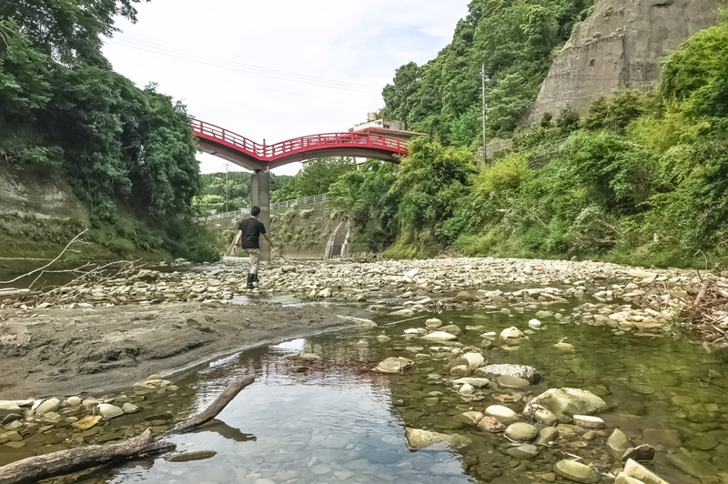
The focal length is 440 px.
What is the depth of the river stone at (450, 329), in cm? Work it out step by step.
Endpoints: (440, 327), (460, 333)
Actual size ≈ 22.2 cm
Size in pixels = sqrt((460 - 440)^2 + (333 - 327)^2) = 21 px
Distance = focal length * actual size / size in pixels = 440 * 22.2 / 21 = 465.1 cm
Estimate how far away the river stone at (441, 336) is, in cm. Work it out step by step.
Endpoints: (422, 337), (457, 337)
Actual size ≈ 35.6 cm
Size in pixels = 457 - 422 = 35 px
Distance = focal length * actual size / size in pixels = 440 * 35.6 / 35 = 447.5 cm
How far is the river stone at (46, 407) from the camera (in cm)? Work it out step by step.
Endpoints: (34, 410), (60, 402)
Actual size ≈ 16.2 cm
Size in pixels = sqrt((60 - 34)^2 + (410 - 402)^2) = 27 px
Distance = focal length * actual size / size in pixels = 440 * 16.2 / 27 = 264.0 cm
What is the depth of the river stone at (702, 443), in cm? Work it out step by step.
Endpoints: (686, 443), (719, 443)
Actual size ≈ 16.0 cm
Size in pixels = 719 - 686 = 33 px
Distance = focal length * actual size / size in pixels = 440 * 16.0 / 33 = 213.3 cm
